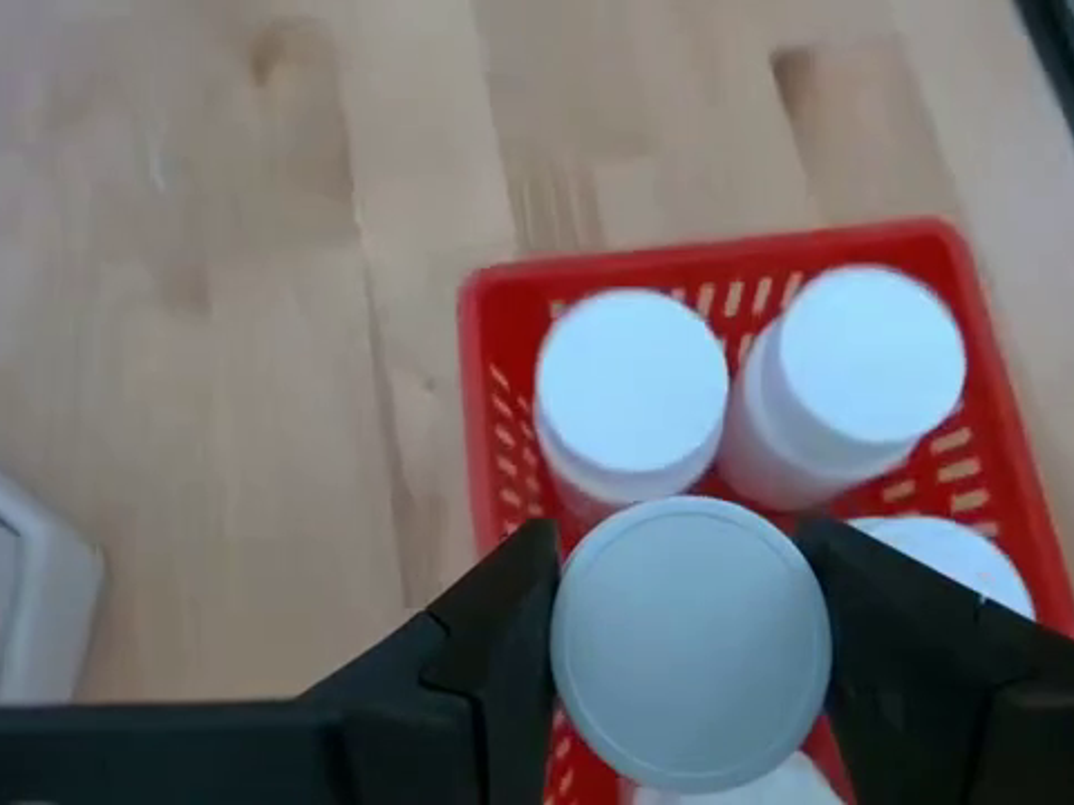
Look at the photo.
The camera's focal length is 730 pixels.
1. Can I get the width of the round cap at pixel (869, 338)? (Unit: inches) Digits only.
1.4
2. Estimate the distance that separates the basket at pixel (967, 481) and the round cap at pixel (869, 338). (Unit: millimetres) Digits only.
50
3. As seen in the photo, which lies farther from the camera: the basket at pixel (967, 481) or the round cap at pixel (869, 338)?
basket
